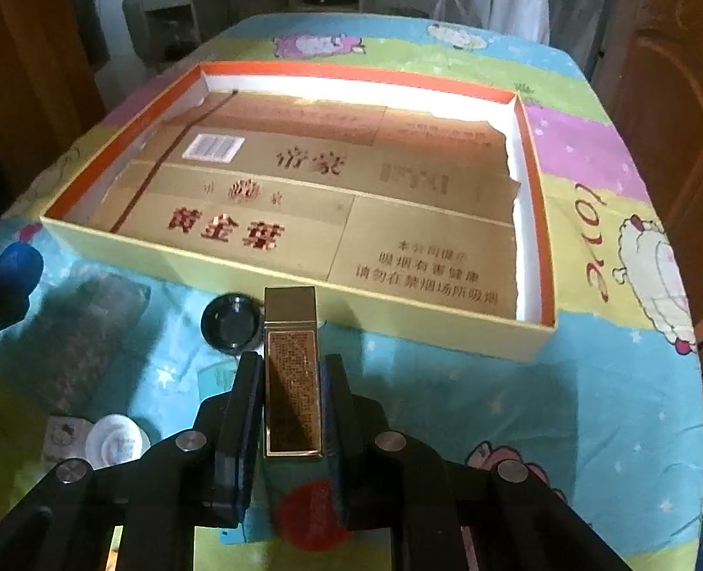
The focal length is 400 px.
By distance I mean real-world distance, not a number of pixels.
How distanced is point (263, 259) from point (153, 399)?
3.81 inches

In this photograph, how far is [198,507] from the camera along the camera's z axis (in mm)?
62

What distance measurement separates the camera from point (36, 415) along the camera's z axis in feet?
0.495

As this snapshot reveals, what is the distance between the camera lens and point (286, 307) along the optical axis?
131 mm

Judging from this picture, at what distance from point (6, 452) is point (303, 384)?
17.5cm

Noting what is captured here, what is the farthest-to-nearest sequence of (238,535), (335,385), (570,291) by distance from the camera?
(570,291), (238,535), (335,385)

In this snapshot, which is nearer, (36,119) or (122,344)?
(122,344)

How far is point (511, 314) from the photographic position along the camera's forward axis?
0.645ft

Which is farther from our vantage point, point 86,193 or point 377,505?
point 86,193

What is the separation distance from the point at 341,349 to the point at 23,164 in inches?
13.12

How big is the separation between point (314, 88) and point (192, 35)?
190.1 cm

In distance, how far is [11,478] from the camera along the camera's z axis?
0.419 feet

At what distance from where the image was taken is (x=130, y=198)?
24.3cm

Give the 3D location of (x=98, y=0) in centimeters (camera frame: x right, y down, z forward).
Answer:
(-167.9, -198.0, 178.7)

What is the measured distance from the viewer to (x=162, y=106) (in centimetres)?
28.8

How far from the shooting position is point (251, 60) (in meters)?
0.402

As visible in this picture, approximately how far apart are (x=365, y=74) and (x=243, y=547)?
339 mm

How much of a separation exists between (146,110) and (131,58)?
271.0 cm

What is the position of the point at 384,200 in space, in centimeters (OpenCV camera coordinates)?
(2.1, -5.2, 24.1)

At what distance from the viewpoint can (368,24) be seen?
1.582ft

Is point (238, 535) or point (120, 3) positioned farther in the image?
point (120, 3)

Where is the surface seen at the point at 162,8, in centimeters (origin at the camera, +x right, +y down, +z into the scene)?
(-90.4, -139.3, 146.4)

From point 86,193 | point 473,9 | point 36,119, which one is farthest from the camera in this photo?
point 473,9
